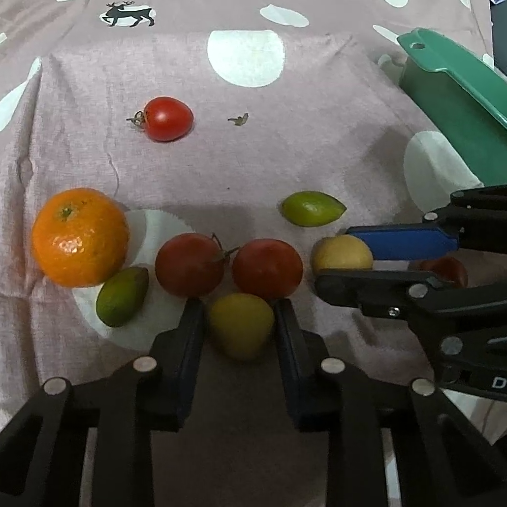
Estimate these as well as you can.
(1) How broad is the green fruit at x=122, y=296?
Solution: 1.7 cm
